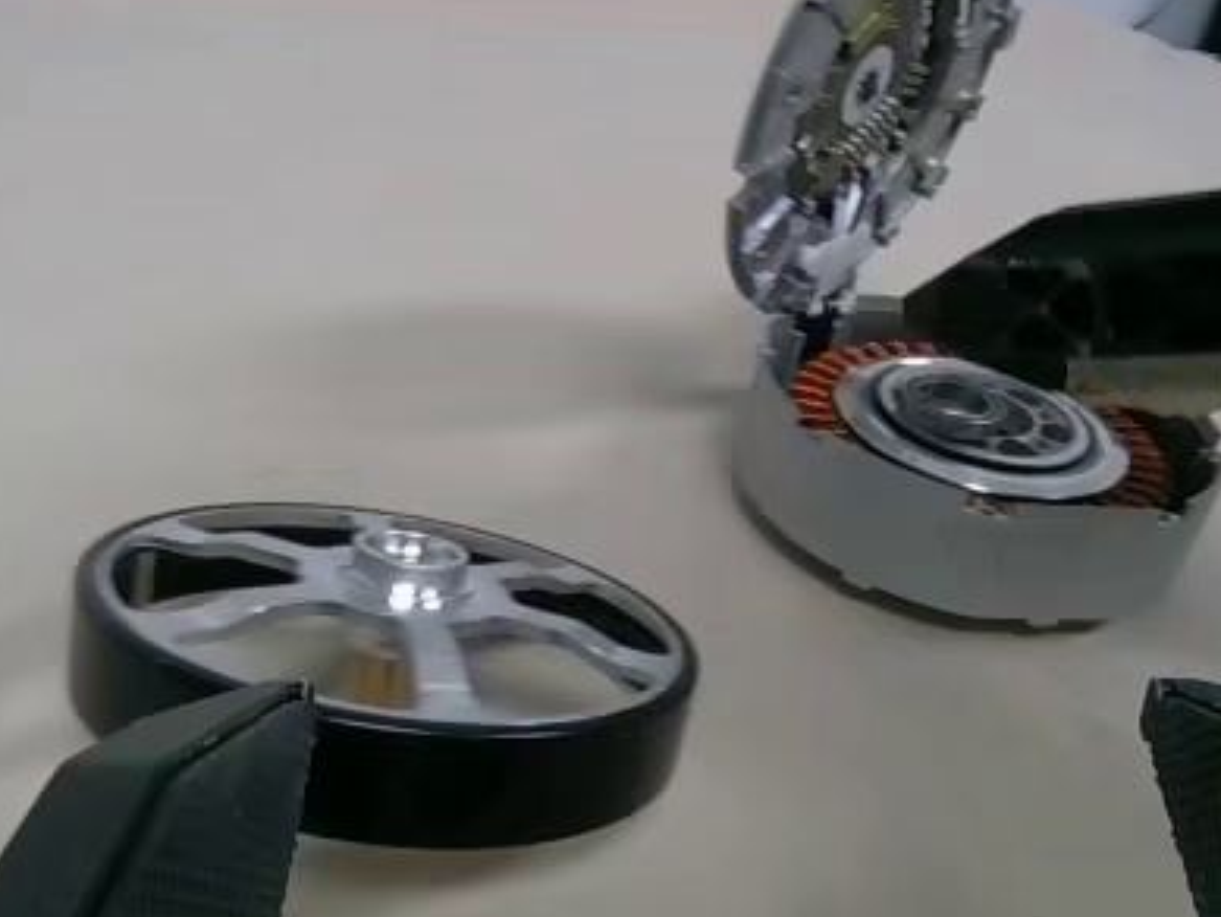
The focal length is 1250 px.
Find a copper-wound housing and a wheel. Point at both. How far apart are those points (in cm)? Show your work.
Copper-wound housing: pixel (980, 475), depth ≈ 22.8 cm
Wheel: pixel (384, 676), depth ≈ 15.4 cm
Gap in the image plane ≈ 10.0 cm
Depth gap = 22.8 - 15.4 = 7.4 cm
Distance = √(gap in the image plane² + depth gap²) = √(10.0² + 7.4²) = 12.4 cm
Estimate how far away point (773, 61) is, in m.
0.201
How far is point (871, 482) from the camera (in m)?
0.221
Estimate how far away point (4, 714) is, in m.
0.181
